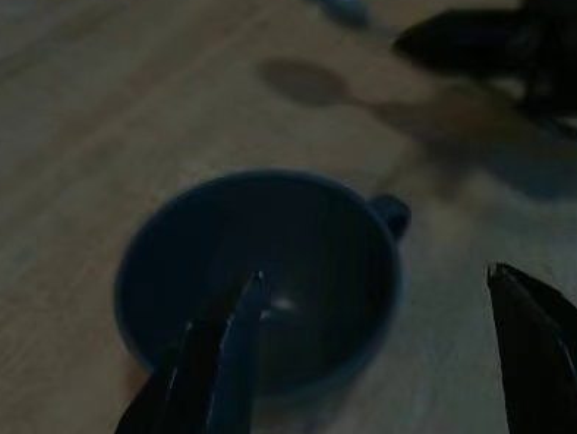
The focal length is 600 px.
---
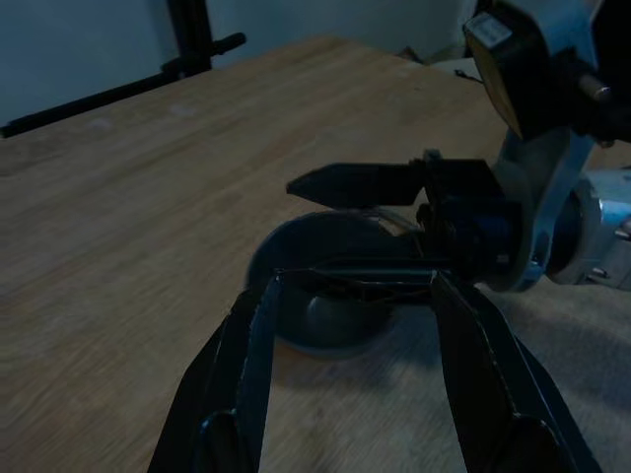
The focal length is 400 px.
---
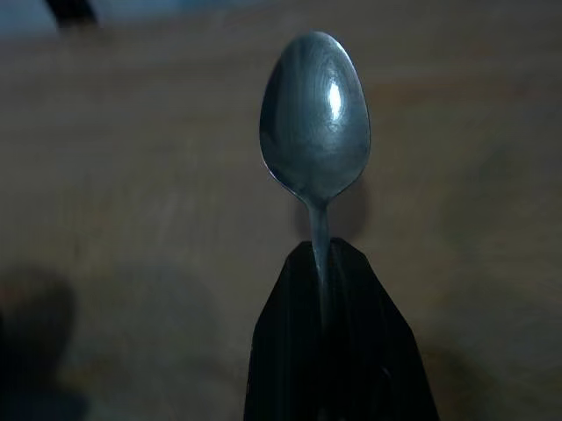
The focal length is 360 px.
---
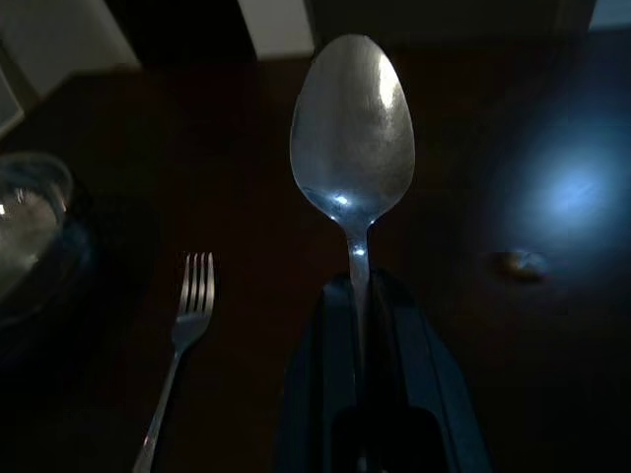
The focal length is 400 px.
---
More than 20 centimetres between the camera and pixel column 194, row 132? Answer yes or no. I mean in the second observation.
yes
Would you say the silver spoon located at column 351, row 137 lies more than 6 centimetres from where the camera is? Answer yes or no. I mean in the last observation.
yes
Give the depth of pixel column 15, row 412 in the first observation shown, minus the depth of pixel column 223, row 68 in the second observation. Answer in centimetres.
-37.3
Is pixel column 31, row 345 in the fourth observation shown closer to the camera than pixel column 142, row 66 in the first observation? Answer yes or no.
yes
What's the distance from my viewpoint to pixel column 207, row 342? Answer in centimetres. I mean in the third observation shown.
12.8
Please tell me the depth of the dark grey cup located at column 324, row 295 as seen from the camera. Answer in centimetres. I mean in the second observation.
17.5
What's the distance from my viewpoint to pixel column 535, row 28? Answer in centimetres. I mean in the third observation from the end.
13.8
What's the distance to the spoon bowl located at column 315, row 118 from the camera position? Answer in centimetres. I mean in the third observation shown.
11.4
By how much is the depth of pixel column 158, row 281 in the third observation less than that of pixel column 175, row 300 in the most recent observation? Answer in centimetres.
7.6
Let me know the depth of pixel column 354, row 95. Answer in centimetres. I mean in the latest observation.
11.9
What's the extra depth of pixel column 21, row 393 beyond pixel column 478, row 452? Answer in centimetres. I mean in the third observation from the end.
16.4
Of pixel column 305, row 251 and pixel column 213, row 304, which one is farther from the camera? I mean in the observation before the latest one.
pixel column 213, row 304
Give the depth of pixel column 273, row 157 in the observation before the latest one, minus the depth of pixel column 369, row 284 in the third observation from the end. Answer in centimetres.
-5.0
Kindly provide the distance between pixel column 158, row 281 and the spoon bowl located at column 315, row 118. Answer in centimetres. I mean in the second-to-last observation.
9.4
